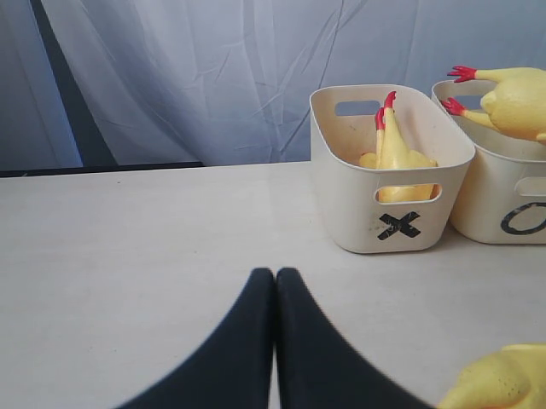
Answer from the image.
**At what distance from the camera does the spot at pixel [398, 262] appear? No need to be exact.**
The estimated depth of the spot at pixel [398, 262] from the camera is 55 cm.

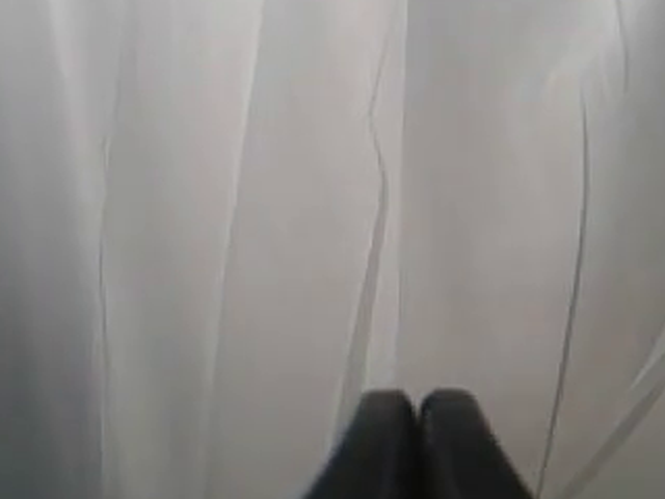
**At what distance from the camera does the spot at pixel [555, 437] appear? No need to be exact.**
The estimated depth of the spot at pixel [555, 437] from the camera is 83 cm.

